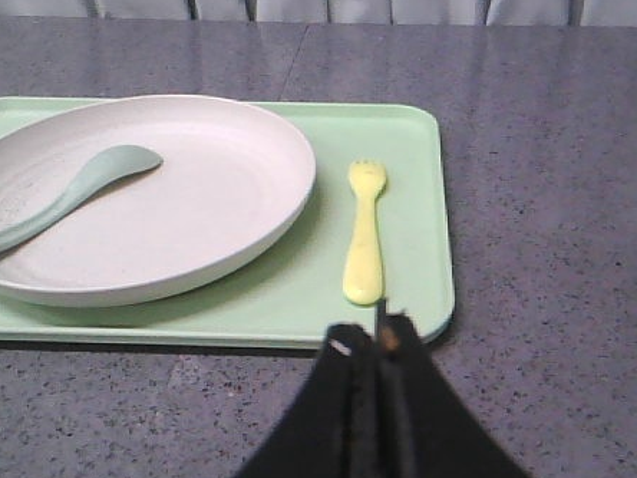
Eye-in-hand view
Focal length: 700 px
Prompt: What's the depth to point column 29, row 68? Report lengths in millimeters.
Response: 658mm

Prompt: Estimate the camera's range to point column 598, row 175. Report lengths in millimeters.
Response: 483mm

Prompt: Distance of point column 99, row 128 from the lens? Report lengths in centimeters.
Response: 51.8cm

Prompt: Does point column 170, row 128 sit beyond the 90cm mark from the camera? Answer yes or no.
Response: No

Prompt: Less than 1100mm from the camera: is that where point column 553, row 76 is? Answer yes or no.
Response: Yes

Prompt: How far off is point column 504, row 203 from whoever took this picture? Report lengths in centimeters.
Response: 45.9cm

